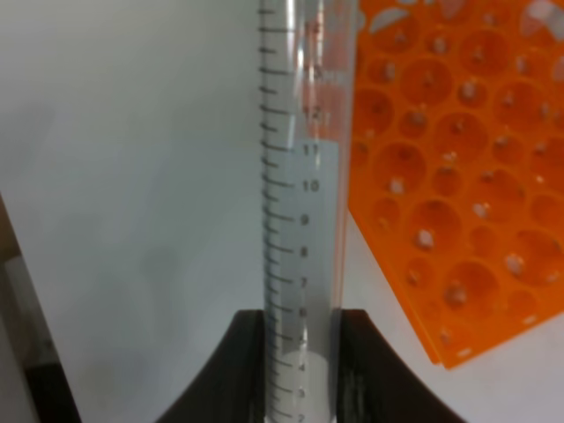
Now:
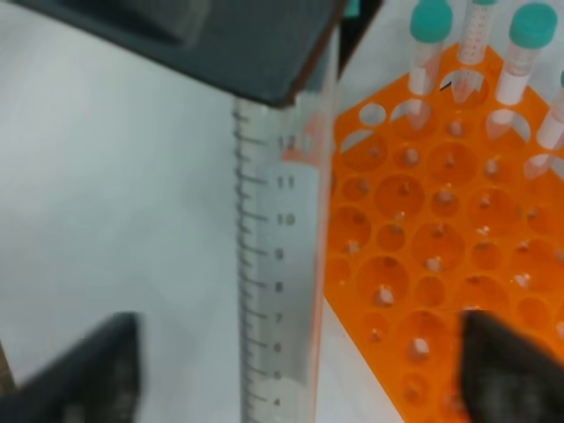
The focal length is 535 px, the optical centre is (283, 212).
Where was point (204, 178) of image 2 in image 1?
[221, 52]
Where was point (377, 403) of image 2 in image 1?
[377, 288]
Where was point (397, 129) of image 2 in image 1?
[431, 10]
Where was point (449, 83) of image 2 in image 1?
out of view
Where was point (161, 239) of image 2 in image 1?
[174, 113]
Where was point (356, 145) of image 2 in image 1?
[387, 25]
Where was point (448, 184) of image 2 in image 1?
[478, 73]
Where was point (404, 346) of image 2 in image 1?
[413, 233]
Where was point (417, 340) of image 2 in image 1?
[426, 228]
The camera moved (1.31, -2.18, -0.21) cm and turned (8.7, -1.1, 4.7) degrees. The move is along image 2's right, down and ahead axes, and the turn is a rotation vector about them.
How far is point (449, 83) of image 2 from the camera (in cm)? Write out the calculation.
Match in image 1: out of view, so can't triangulate
Depth by eye ≈ 30.7 cm
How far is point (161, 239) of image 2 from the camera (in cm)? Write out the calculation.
Match in image 1: (174, 113)
Lens distortion: small
Without the rotation = (174, 113) rotated by (-8.7, 1.1, -4.7) degrees = (182, 204)
Shift in y = 204 − 239 = -35 px
Pixels from centre = 204 − 212 = -8 px
Depth = (focal length × move down − pixels from centre × move ahead) / shift = (535 × (-2.18) − (-8) × (-0.21)) / (-35) = (-1166.3 − 1.68) / (-35) = -1167.98 / (-35) = 33.4 cm
